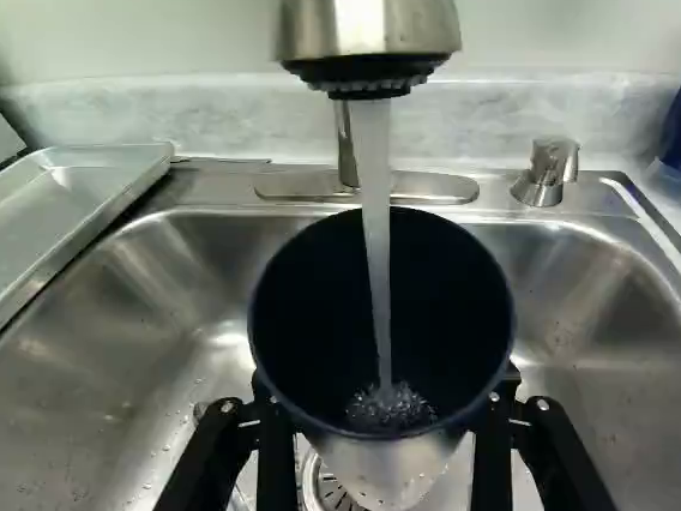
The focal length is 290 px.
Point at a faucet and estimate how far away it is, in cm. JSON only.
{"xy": [537, 188], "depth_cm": 30.3}
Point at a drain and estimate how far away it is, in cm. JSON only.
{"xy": [332, 510], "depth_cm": 30.2}
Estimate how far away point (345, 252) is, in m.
0.133
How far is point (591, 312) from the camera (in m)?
0.305
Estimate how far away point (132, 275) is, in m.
0.328
